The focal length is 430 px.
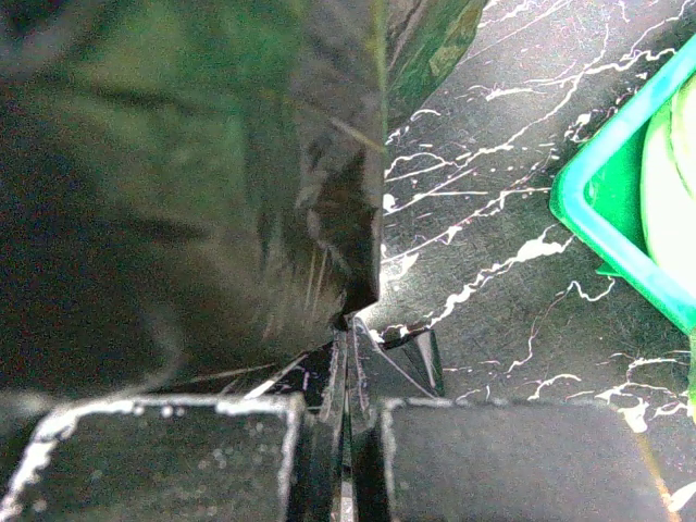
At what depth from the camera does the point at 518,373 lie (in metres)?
0.272

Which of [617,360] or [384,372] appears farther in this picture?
[617,360]

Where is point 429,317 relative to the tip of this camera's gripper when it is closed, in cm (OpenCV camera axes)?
(5.1, 1.4, 12.7)

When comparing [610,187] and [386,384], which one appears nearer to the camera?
[386,384]

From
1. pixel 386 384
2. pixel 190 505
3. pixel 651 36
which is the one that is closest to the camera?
pixel 190 505

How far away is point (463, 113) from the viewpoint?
0.269m

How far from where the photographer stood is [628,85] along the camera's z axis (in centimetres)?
25.8

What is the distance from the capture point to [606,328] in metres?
0.265

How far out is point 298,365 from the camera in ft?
0.316

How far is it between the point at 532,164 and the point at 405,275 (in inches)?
4.16

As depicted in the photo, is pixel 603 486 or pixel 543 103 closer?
pixel 603 486

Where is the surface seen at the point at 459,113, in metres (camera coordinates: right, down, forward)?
(0.068, -0.096, 0.269)

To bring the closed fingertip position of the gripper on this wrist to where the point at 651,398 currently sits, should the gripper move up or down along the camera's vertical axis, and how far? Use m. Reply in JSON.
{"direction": "down", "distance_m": 0.064}

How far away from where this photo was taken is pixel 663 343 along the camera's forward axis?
0.262 meters

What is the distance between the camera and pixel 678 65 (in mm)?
197

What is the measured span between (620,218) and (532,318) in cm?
8.1

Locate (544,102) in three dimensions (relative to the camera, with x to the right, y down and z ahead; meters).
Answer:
(0.120, -0.101, 0.263)

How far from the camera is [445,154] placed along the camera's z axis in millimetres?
271

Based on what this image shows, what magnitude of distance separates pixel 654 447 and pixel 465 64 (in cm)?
27.9

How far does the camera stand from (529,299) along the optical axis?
26.9 centimetres

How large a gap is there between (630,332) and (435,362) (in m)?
0.124

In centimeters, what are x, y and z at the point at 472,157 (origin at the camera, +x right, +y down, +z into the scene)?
(7.6, -6.9, 26.9)

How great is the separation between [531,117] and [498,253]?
87mm

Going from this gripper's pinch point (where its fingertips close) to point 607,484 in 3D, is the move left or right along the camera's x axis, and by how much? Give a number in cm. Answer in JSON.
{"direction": "right", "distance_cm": 2.0}

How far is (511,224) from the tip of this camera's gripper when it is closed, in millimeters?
164

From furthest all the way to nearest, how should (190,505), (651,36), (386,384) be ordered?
(651,36), (386,384), (190,505)

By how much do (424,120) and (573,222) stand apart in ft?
0.375
